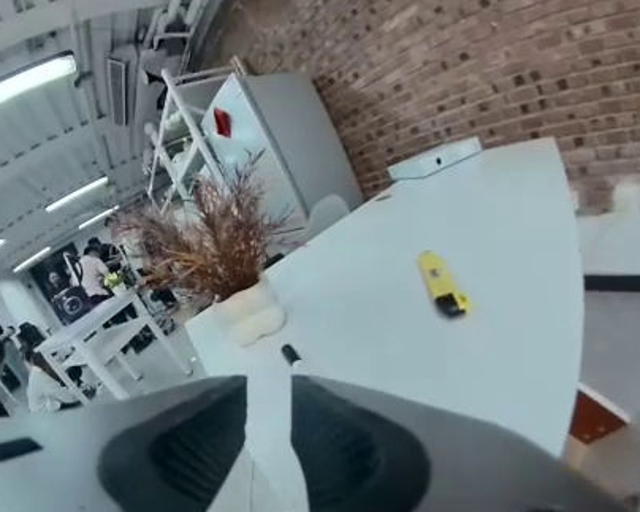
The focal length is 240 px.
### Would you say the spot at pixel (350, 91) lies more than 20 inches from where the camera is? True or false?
True.

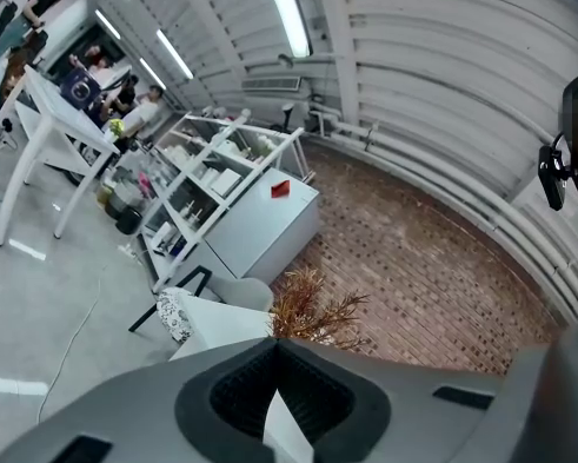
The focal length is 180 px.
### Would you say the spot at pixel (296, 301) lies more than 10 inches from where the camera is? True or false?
True.

